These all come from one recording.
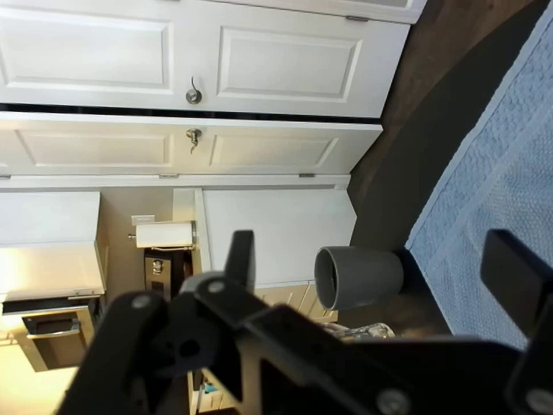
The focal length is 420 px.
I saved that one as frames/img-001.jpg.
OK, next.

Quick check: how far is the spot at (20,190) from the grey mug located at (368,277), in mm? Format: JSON {"result_mm": 2084}
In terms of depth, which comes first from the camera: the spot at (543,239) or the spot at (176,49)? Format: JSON {"result": "spot at (543,239)"}
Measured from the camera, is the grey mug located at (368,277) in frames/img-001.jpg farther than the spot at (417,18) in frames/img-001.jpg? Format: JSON {"result": false}
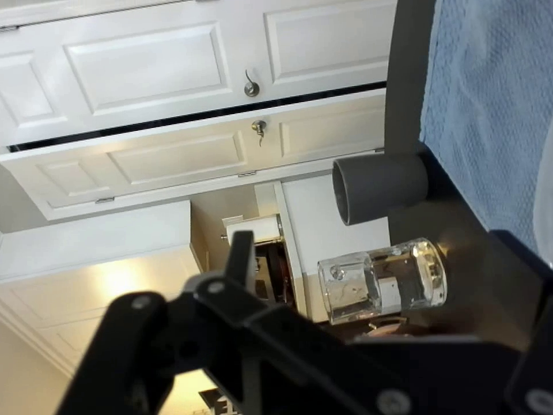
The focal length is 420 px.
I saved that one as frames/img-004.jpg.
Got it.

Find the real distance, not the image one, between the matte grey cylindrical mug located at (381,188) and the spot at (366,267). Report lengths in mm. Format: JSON {"result_mm": 132}
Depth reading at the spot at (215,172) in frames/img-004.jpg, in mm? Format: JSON {"result_mm": 2263}
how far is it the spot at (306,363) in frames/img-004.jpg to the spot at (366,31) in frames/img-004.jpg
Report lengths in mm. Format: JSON {"result_mm": 1921}
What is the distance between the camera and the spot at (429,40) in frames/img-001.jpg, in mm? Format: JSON {"result_mm": 1776}
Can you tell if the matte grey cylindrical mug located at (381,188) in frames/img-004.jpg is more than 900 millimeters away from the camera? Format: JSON {"result": false}
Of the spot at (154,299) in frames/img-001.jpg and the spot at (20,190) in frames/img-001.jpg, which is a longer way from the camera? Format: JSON {"result": "spot at (20,190) in frames/img-001.jpg"}
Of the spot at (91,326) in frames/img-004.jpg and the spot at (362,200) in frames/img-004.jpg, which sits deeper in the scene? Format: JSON {"result": "spot at (91,326) in frames/img-004.jpg"}
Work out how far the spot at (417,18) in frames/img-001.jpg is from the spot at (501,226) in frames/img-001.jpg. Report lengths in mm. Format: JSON {"result_mm": 1686}
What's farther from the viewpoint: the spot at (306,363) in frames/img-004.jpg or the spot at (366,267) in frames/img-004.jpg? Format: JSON {"result": "spot at (366,267) in frames/img-004.jpg"}
